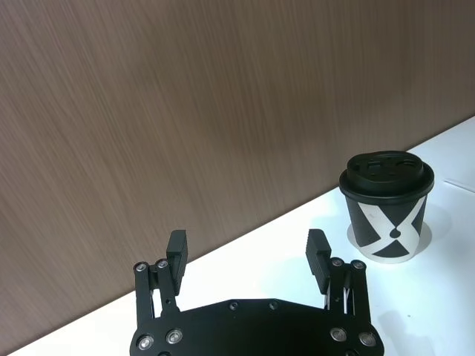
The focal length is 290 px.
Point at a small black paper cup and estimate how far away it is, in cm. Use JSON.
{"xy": [387, 185], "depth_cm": 27.7}
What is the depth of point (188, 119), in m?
0.364
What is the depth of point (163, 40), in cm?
32.6
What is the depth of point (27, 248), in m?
0.330
